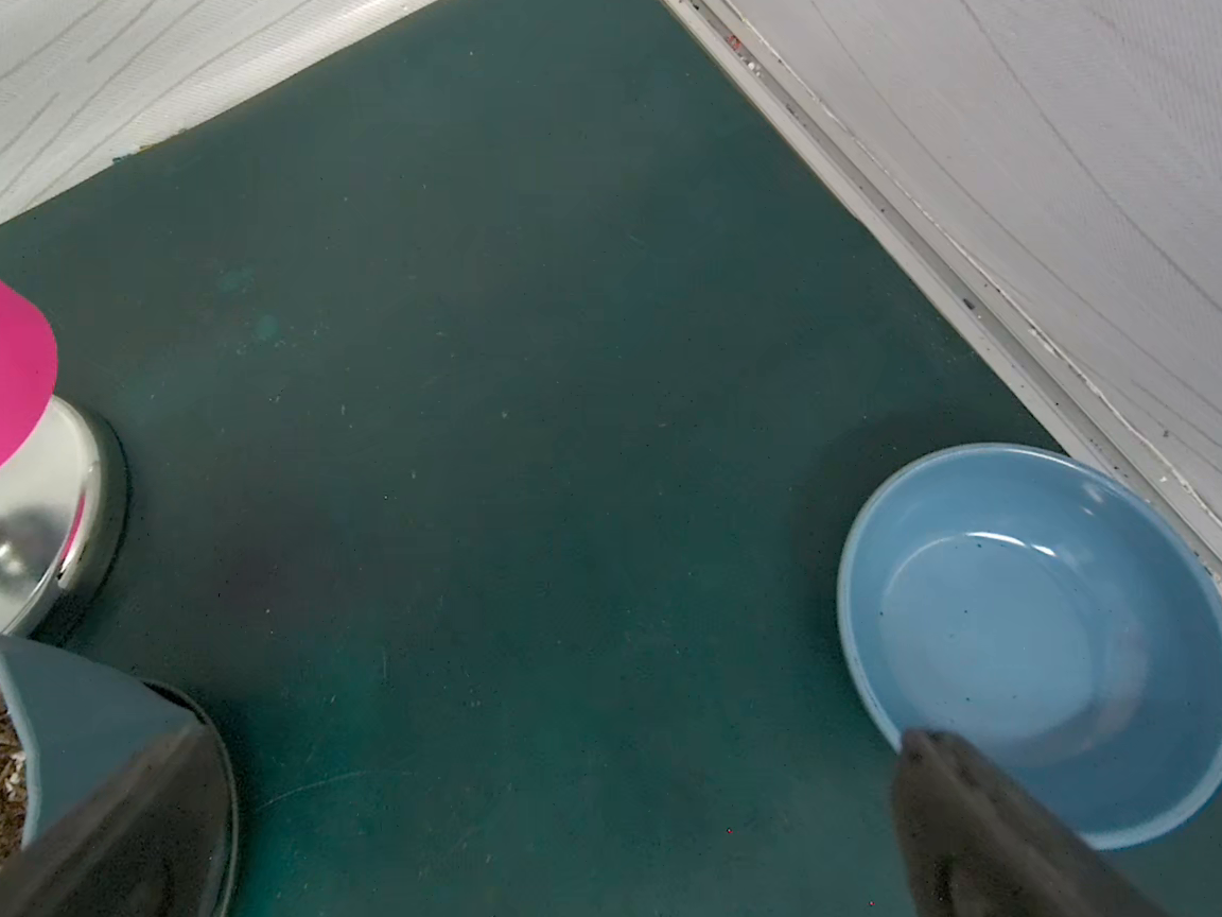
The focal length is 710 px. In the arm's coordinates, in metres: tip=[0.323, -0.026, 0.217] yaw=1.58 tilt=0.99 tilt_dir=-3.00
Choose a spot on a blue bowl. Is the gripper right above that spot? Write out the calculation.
Blue bowl: at (1046, 632)
Where the gripper would land: (640, 804)
Gap right in the image ≈ 0.156 m
Gap up in the image ≈ 0.055 m
Image right, in the arm's axes = (cos(yaw), sin(yaw)) = (cos(1.58), sin(1.58)) = (-0.009, 1.000)
Image up, in the arm's axes = (-sin(yaw), cos(yaw)) = (-1.000, -0.009)
Move = gap right · image right + gap up · image up = 0.156 · (-0.009, 1.000) + 0.055 · (-1.000, -0.009) = (-0.056, 0.156) m
Target = tip + move = (0.323, -0.026) + (-0.056, 0.156) = (0.267, 0.130) m
Length of the move = √((-0.056)² + 0.156²) = 0.166 m
Lined up (within 0.02 m)? 0.166 ≥ 0.02, so no
